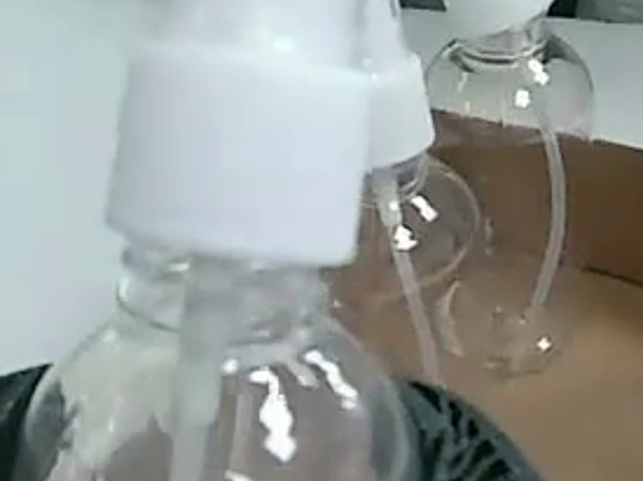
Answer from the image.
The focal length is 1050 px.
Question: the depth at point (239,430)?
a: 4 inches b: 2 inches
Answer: a

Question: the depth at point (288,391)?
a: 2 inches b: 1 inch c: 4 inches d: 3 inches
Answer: c

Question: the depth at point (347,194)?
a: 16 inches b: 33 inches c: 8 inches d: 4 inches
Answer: d

